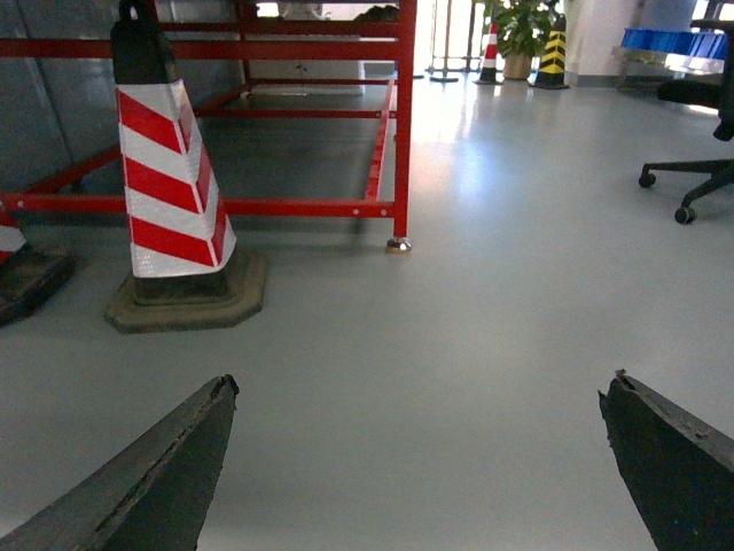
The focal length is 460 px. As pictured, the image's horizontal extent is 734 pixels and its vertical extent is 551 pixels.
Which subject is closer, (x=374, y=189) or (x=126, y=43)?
(x=126, y=43)

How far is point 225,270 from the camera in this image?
44.01 inches

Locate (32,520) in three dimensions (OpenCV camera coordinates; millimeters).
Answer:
(-47, 33, 63)

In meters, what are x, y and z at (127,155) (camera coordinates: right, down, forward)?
(-0.516, -0.271, 0.957)

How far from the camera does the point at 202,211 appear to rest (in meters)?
1.03

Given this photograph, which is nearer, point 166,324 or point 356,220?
point 166,324

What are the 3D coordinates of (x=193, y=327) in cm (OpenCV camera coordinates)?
(-41.8, 9.9, 105.8)

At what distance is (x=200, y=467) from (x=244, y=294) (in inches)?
42.67

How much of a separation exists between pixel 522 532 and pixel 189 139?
0.98 m

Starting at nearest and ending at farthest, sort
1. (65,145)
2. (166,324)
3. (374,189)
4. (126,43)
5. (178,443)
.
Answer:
(178,443) → (126,43) → (166,324) → (374,189) → (65,145)

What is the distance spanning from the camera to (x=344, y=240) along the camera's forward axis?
1468 millimetres

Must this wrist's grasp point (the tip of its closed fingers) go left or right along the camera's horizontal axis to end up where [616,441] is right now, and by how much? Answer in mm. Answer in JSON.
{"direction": "right", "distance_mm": 40}

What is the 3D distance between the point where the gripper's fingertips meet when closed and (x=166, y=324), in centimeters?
106.2

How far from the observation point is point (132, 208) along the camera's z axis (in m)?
1.00

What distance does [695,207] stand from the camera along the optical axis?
69.15 inches

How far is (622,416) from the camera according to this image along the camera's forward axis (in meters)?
0.09

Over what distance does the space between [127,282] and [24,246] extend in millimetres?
301

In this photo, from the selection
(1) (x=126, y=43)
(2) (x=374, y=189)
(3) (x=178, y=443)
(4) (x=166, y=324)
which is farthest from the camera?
(2) (x=374, y=189)

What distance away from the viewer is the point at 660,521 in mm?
83

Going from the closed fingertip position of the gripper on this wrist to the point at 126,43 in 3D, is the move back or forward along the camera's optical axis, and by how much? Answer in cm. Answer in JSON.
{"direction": "forward", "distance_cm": 77.5}

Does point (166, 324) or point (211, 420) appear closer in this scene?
point (211, 420)

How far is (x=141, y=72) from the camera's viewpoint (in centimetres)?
90.0

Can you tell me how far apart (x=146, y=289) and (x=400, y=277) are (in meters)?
0.64

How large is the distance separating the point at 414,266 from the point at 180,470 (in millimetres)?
1253

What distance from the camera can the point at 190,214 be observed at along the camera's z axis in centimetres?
102.5

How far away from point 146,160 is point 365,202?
0.60m

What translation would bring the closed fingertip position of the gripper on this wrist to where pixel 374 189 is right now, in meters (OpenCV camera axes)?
(-0.009, -0.328, 1.382)
